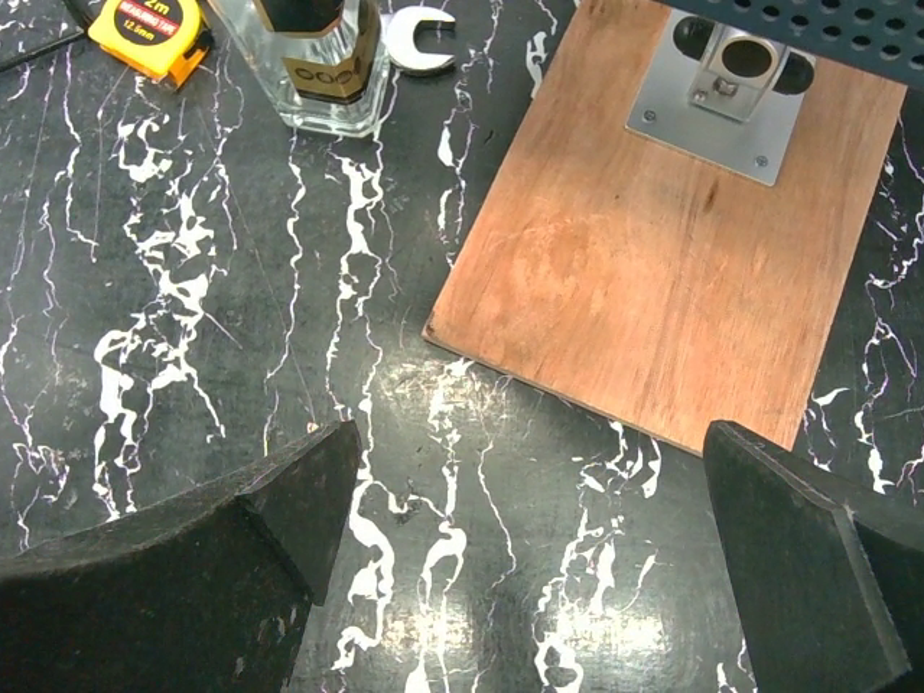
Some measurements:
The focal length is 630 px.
**Which way should I jog the tool to line it up with the wooden board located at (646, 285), left or right?**
right

**Which way should I jog the tool to line it up with the yellow tape measure, left or right?**
left

**The yellow tape measure: still ahead of the fingertips after they advance 20 centimetres in the direction they face?**
yes

**How far to go forward till I'm level with the wooden board in centimetres? Number only.**
18.6

